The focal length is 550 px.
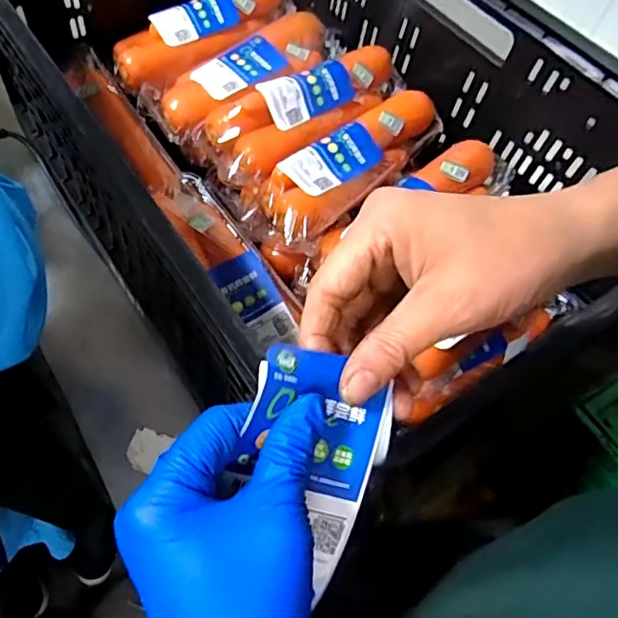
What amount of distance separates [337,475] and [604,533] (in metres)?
0.108

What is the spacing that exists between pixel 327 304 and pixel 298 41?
0.504 meters

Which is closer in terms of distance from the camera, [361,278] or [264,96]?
[361,278]

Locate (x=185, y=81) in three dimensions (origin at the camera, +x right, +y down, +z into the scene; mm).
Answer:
(-139, -250, 590)

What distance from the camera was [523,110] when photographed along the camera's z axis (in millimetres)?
553

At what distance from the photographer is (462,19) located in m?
0.552

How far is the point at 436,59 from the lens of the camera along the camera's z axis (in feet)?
1.965

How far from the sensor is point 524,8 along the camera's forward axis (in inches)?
19.78

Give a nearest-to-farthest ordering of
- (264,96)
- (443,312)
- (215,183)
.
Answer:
1. (443,312)
2. (264,96)
3. (215,183)

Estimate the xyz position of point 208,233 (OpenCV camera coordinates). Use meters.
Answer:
(-0.093, -0.068, 0.488)

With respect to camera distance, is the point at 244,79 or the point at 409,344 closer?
the point at 409,344

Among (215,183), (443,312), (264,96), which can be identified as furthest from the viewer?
(215,183)

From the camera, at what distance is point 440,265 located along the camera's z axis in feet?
0.731

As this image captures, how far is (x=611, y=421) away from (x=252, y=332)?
1.167ft

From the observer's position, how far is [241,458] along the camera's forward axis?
223 mm

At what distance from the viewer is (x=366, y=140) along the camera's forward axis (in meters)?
0.550

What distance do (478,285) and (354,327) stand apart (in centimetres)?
5.7

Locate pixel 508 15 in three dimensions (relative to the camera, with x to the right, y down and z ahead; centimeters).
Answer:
(16.9, -25.8, 51.4)

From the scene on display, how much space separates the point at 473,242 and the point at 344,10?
21.98 inches

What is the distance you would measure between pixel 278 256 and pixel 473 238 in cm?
34.6

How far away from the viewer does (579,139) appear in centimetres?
52.3

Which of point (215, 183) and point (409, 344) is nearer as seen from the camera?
point (409, 344)

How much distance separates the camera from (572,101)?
51.2cm
